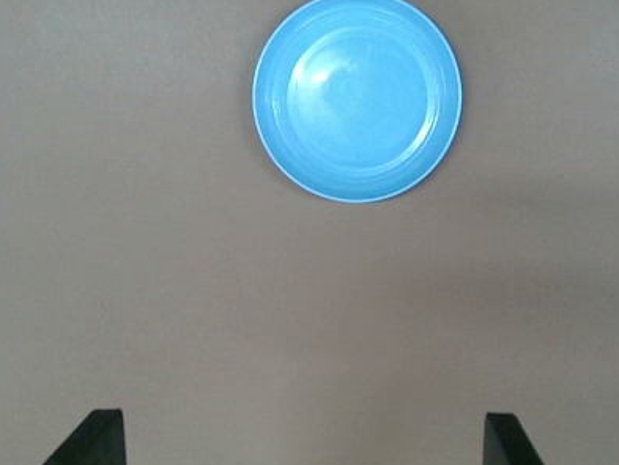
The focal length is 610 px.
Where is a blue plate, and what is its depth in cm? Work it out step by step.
Location: (356, 82)
Opposite edges: (254, 96), (460, 96)
Size in pixels = 460 - 254 = 206 px
Actual size: about 19.7 cm
Distance from the camera = focal length * actual size / size in pixels = 610 * 19.7 / 206 = 58.3 cm
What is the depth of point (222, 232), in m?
0.633
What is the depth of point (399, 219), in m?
0.627
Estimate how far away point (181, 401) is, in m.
0.668
